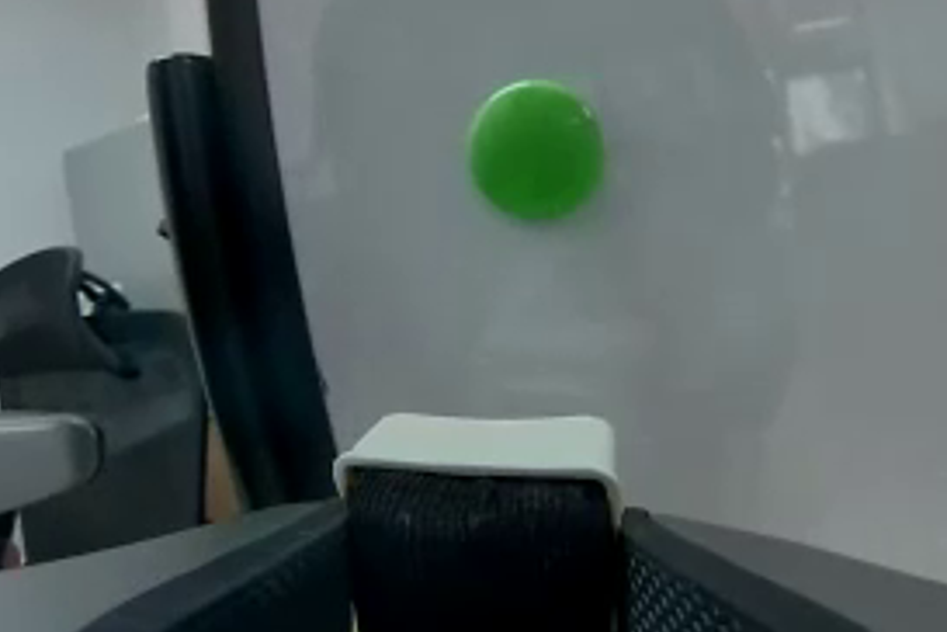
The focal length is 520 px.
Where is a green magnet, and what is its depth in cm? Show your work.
Location: (535, 147)
Endpoints: (537, 81), (537, 220)
Apparent size = 220 - 81 = 139 px
Real size ≈ 3.4 cm
Distance from the camera = focal length * real size / apparent size = 520 * 3.4 / 139 = 12.7 cm
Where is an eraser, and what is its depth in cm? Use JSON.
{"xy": [476, 602], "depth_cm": 8.1}
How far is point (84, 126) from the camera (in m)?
2.006
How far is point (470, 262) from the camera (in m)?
0.142
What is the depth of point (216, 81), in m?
0.147
